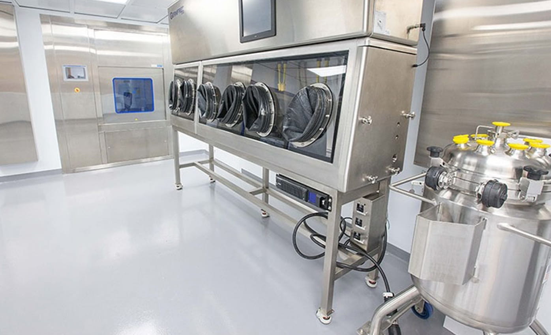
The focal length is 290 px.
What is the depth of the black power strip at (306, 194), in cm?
179.7
